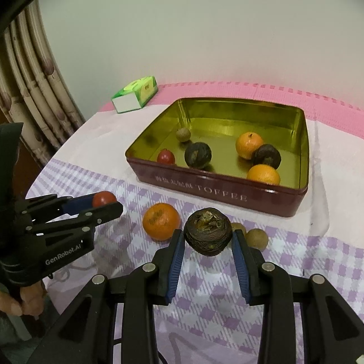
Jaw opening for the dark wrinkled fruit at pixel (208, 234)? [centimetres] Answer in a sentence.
The dark wrinkled fruit at pixel (208, 234) is approximately 3.3 centimetres in width.
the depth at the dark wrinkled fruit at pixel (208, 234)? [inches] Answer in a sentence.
Along the camera's viewing axis, the dark wrinkled fruit at pixel (208, 234) is 4.4 inches out.
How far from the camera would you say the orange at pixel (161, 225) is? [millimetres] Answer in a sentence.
From the viewpoint of this photo, the orange at pixel (161, 225) is 170 millimetres away.
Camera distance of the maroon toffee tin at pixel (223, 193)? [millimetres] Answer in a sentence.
In camera coordinates, the maroon toffee tin at pixel (223, 193) has a depth of 191 millimetres.
